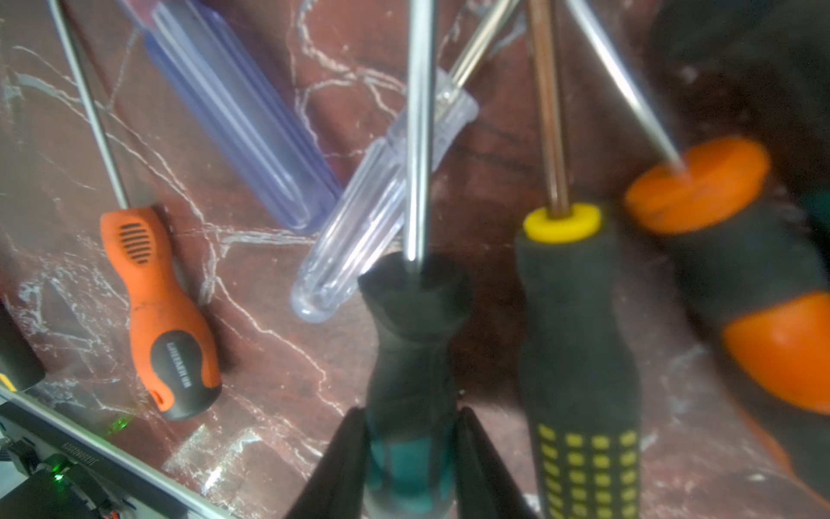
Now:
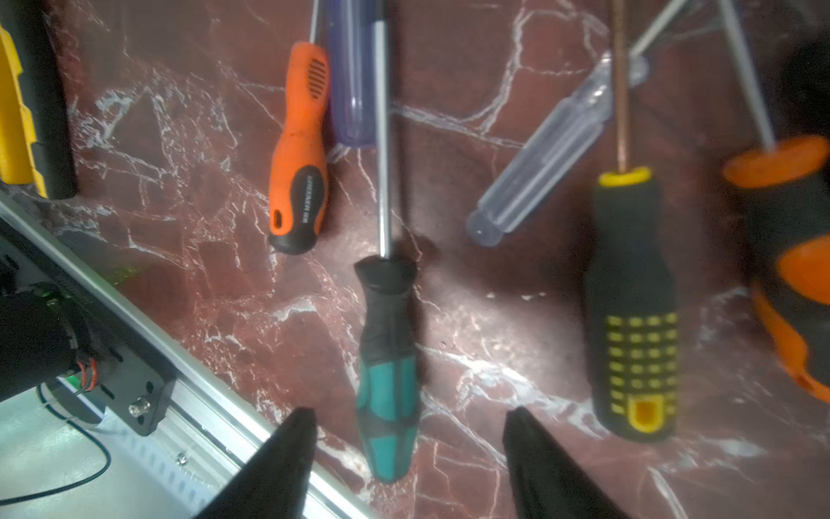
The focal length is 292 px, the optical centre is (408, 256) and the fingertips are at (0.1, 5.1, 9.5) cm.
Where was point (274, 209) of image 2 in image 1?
[149, 389]
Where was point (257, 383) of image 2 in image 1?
[249, 508]
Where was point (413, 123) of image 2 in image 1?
[254, 246]
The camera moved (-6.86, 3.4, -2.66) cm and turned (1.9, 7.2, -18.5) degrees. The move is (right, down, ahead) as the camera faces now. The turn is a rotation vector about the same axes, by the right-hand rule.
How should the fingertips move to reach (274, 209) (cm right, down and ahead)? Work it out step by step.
Match in image 1: (149, 389)
Lens distortion: small
Corrected for the turn = (149, 389) rotated by (-1.9, -7.2, 18.5) degrees = (34, 311)
Shift in x = 34 - 274 = -240 px
Pixels from centre = 34 - 408 = -374 px
Depth = (focal length × move right - pixels from centre × move ahead) / shift = (292 × (-6.86) - (-374) × (-2.66)) / (-240) = (-2003.12 - 994.84) / (-240) = -2997.96 / (-240) = 12.5 cm
Right of the camera ≈ -5.7 cm
Down from the camera ≈ -1.8 cm
Offset = (right, down, depth) - fingertips = (-5.7, -1.8, 12.5) - (0.1, 5.1, 9.5) = (-5.8, -6.9, 3.0) cm
Would the fingertips close on that exact spot? no
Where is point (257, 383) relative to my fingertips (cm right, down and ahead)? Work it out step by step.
Match in image 1: (249, 508)
Lens distortion: small
Corrected for the turn = (249, 508) rotated by (-1.9, -7.2, 18.5) degrees = (106, 473)
Shift in x = 106 - 257 = -151 px
Pixels from centre = 106 - 408 = -302 px
Depth = (focal length × move right - pixels from centre × move ahead) / shift = (292 × (-6.86) - (-302) × (-2.66)) / (-151) = (-2003.12 - 803.32) / (-151) = -2806.44 / (-151) = 18.6 cm
Right of the camera ≈ -9.7 cm
Down from the camera ≈ 7.6 cm
Offset = (right, down, depth) - fingertips = (-9.7, 7.6, 18.6) - (0.1, 5.1, 9.5) = (-9.8, 2.5, 9.1) cm
Would the fingertips close on that exact spot? no
